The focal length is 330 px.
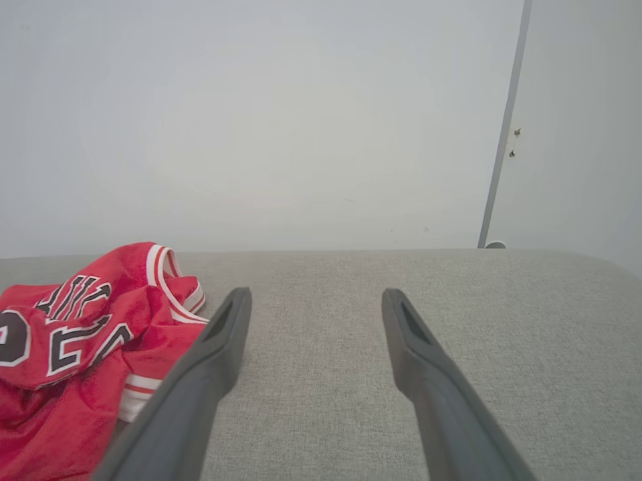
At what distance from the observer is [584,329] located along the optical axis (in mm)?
302

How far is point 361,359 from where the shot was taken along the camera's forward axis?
0.28 metres

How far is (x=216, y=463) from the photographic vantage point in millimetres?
207

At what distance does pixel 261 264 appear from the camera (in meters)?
0.43

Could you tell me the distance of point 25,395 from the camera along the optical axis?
0.658 ft

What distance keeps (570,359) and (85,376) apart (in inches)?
14.27

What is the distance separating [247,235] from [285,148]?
18.5 cm

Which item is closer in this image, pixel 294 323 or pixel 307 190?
pixel 294 323

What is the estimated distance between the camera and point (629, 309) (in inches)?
13.03

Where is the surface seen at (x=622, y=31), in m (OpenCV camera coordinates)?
(0.484, -0.337, 0.517)

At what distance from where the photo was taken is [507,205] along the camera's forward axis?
2.197 ft

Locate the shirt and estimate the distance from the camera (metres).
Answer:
[45, 361], 0.202 metres

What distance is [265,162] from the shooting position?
57.8 centimetres

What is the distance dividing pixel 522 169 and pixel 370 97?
0.34 m

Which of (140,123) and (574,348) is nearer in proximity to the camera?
(574,348)

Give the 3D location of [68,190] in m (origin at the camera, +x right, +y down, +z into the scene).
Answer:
(-0.490, -0.098, 0.624)

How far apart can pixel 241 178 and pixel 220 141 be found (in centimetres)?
7.3

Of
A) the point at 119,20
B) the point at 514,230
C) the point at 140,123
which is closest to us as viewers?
the point at 119,20
